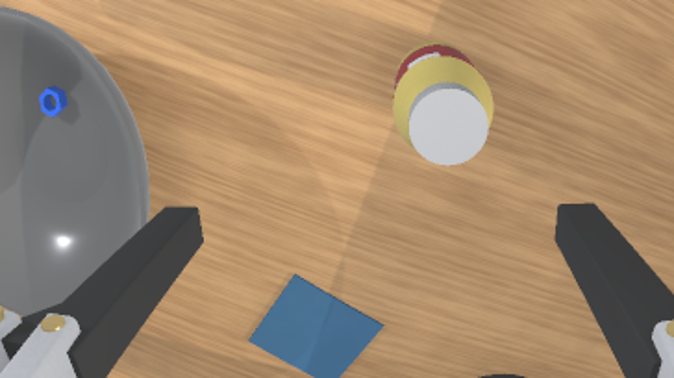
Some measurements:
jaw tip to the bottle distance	8.1 centimetres
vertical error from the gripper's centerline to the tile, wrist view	15.9 centimetres down
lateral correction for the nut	21.8 centimetres left
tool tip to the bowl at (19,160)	30.9 centimetres
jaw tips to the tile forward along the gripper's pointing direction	17.3 centimetres
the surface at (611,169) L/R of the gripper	right
